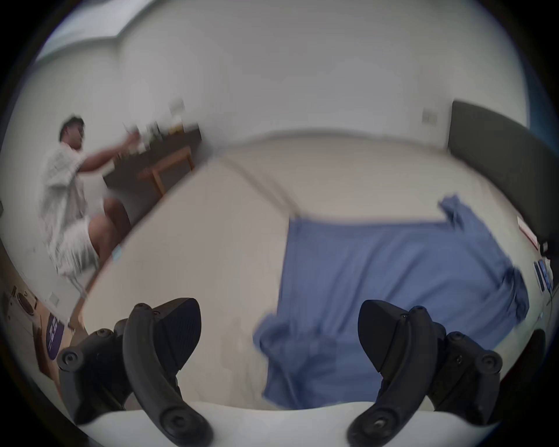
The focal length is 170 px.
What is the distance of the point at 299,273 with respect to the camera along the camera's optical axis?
301 mm

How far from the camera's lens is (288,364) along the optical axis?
180mm

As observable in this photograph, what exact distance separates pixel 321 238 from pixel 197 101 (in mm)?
1511

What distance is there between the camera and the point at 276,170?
2.270 ft

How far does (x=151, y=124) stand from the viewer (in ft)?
3.85

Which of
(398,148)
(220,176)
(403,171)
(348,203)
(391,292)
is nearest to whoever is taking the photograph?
(391,292)

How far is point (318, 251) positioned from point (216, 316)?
23.4 cm

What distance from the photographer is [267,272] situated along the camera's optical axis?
1.028ft

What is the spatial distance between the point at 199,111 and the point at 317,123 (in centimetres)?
100.6

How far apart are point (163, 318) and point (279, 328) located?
21.8 cm

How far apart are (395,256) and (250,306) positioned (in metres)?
0.30

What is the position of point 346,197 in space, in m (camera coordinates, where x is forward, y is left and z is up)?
(0.470, -0.200, 0.080)

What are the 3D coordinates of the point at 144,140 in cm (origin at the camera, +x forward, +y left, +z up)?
(99.9, 117.9, 73.2)

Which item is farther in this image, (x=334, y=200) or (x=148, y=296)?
(x=334, y=200)

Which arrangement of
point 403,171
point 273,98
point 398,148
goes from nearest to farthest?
point 403,171, point 398,148, point 273,98

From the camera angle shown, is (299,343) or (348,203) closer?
(299,343)

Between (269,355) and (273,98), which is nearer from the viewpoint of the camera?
(269,355)

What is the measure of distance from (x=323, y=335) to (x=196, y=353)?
21.0 cm

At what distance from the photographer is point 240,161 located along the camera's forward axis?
892 millimetres

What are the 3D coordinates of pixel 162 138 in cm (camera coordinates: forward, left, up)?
(106.1, 100.6, 73.2)

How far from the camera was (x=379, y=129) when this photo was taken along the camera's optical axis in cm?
101.7

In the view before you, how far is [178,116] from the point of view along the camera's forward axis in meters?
1.13

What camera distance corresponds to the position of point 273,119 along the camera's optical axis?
1.12 metres
